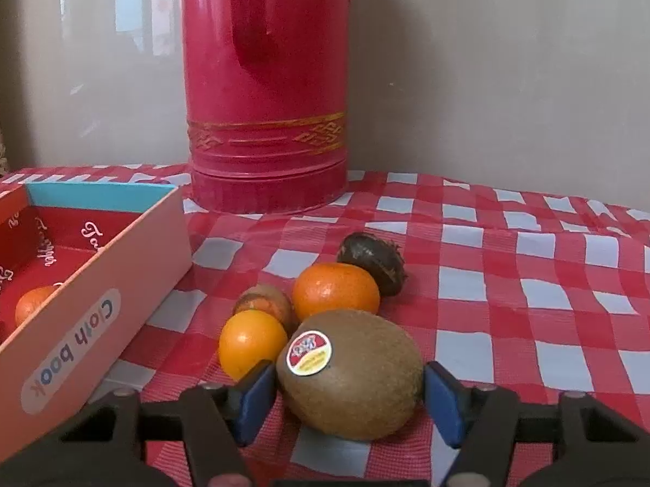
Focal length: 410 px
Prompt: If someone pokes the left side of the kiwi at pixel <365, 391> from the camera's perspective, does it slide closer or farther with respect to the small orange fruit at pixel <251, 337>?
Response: farther

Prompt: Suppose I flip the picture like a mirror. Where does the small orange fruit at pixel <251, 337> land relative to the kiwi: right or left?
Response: right

